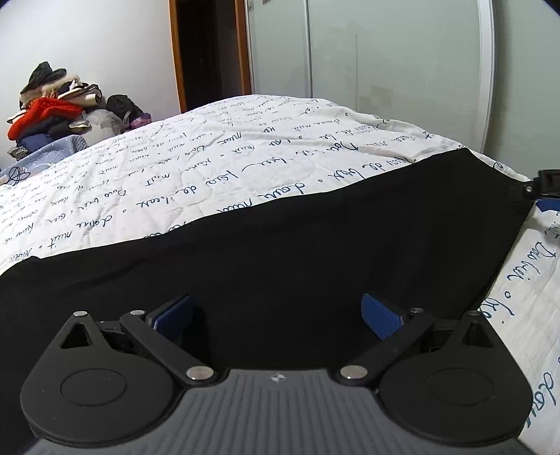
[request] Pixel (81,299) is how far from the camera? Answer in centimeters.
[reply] I'd say 14 cm.
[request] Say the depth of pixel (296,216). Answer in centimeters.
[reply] 19 cm or so.
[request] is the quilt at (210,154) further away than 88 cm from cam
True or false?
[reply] False
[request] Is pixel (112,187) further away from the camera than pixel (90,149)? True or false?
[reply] False
